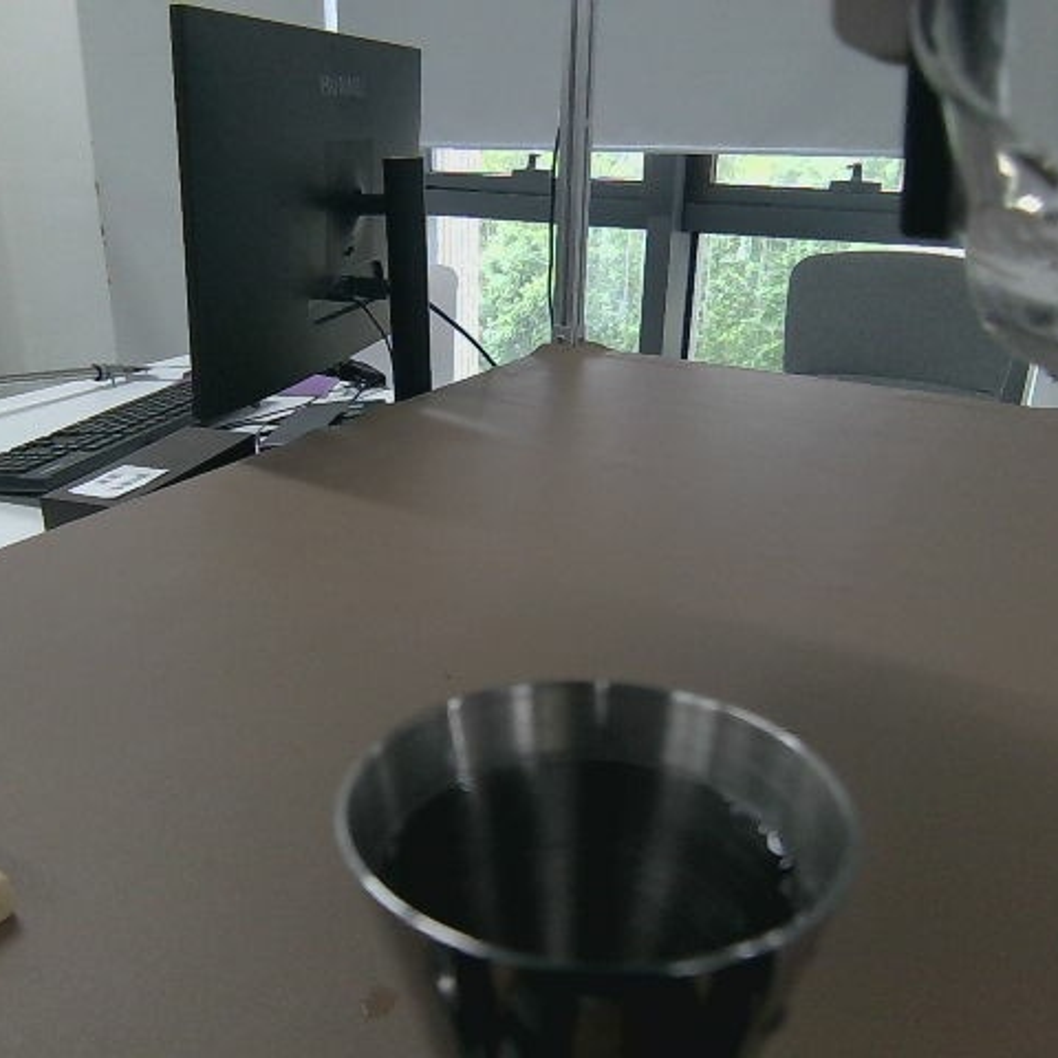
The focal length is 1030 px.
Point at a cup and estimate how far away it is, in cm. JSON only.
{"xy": [607, 869], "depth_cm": 11.2}
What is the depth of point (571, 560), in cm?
67.9
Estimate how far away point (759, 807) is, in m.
0.10
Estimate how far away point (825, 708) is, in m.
0.51
